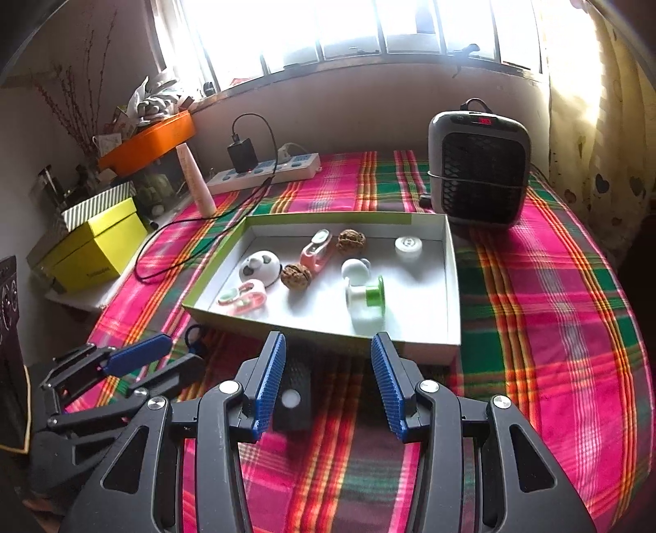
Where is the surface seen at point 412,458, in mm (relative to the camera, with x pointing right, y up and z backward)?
(56, -119, -125)

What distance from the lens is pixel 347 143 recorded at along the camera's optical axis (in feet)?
1.737

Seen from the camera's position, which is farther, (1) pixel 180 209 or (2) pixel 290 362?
(1) pixel 180 209

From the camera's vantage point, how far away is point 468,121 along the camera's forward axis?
0.184 meters

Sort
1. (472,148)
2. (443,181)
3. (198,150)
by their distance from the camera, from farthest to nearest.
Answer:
(198,150)
(443,181)
(472,148)

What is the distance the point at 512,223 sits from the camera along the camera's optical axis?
0.226 meters

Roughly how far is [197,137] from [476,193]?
68.3 centimetres

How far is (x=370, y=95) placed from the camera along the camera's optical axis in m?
0.442

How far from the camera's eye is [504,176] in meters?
0.196

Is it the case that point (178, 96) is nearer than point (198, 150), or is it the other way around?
point (178, 96)

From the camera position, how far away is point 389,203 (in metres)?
0.324

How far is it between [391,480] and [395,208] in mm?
291

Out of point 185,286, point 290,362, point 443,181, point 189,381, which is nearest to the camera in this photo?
point 189,381

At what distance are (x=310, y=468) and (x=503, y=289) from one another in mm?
222

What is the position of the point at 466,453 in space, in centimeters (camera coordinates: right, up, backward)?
(9.2, -11.8, -11.5)

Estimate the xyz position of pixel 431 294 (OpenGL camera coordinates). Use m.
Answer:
(0.093, -0.018, -0.211)

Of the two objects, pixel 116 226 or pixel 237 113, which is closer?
pixel 116 226

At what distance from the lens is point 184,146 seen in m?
0.326

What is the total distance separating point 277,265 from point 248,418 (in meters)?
0.204

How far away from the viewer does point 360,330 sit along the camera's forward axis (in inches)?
7.97

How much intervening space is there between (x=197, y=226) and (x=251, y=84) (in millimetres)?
378

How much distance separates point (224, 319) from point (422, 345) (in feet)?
0.518

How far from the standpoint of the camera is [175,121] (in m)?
0.435
